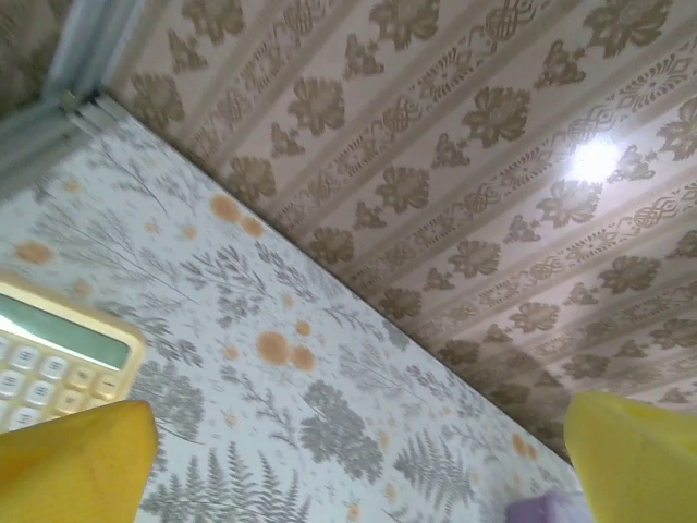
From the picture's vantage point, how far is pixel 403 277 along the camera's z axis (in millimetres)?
612

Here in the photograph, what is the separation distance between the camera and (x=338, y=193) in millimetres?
541

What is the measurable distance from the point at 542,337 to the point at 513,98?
0.373 m

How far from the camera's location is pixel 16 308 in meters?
0.300

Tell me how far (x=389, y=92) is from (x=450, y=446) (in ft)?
1.553

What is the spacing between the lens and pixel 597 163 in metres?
0.458

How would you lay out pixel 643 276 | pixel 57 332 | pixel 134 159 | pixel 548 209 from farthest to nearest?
pixel 643 276
pixel 548 209
pixel 134 159
pixel 57 332

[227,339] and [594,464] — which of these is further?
[227,339]

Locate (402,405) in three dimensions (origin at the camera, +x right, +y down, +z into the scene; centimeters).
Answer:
(6.7, 19.2, 56.7)

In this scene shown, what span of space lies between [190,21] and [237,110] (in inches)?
3.91

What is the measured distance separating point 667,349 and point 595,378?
113mm

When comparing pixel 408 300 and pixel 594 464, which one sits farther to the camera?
pixel 408 300

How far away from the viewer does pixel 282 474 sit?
0.402 metres

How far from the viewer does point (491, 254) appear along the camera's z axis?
1.837ft

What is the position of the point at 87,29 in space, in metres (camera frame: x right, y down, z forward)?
(-0.268, -0.235, 0.426)

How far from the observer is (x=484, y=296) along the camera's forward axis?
61.0cm

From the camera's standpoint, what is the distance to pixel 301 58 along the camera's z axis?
0.443 meters
